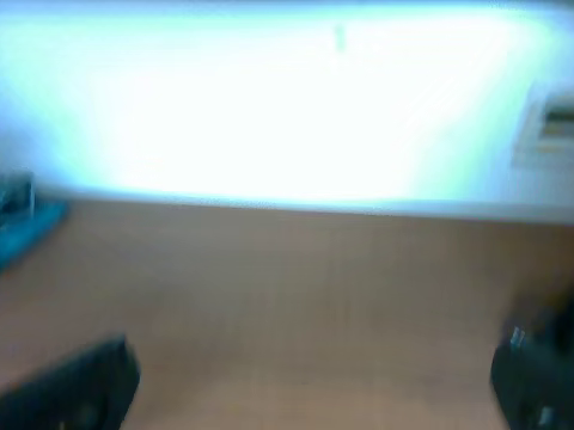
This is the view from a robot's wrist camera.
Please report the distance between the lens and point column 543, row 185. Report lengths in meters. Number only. 0.743
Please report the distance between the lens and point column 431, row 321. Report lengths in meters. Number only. 0.574
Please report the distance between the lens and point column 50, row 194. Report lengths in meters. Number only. 0.903
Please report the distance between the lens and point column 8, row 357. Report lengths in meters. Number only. 0.557
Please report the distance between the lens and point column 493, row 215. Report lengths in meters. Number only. 0.781
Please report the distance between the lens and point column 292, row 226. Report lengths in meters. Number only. 0.772
